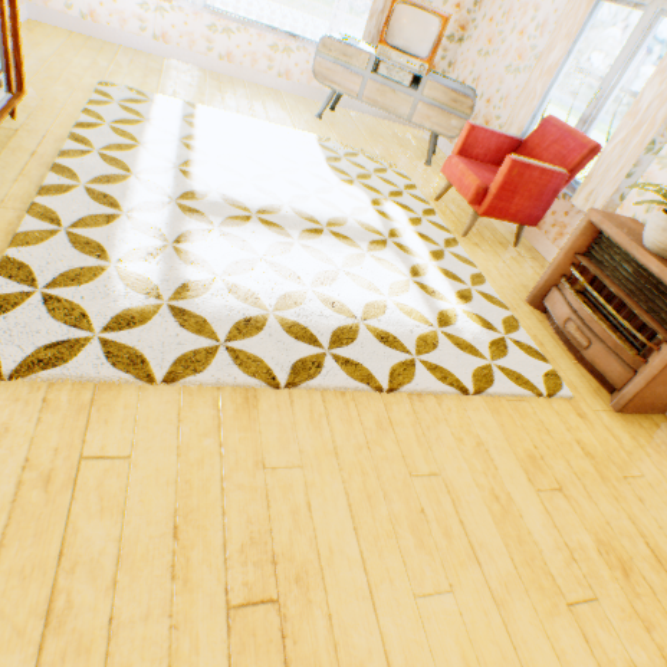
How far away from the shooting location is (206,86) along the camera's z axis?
18.2 feet

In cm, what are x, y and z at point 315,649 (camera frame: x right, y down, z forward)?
(-5, 102, 154)

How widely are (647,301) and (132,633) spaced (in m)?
3.28

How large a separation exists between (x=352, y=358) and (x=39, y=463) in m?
1.51

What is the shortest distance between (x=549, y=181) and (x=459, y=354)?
2306 millimetres

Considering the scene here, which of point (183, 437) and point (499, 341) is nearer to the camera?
point (183, 437)

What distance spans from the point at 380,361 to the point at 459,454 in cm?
66

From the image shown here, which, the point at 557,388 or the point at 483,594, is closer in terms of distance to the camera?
the point at 483,594

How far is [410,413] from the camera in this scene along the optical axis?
247 centimetres

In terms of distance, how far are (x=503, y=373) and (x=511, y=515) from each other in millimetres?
1013

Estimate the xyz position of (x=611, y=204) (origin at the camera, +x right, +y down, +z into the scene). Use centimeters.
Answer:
(255, -118, 409)

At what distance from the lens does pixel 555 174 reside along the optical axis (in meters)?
4.13

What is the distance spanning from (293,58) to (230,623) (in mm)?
6703

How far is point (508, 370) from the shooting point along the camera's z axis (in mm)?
2992

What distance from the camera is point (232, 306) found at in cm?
263

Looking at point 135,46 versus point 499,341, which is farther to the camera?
point 135,46

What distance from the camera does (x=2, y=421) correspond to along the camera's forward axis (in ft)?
5.85

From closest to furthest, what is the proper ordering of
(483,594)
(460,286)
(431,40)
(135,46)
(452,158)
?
(483,594), (460,286), (452,158), (431,40), (135,46)

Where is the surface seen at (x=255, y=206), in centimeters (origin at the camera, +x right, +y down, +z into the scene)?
(-61, -101, 360)

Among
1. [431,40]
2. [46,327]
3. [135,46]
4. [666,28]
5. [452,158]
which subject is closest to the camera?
[46,327]

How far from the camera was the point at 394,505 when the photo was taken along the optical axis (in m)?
2.02

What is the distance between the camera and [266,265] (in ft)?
9.98

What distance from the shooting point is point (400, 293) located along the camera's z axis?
3.27 metres
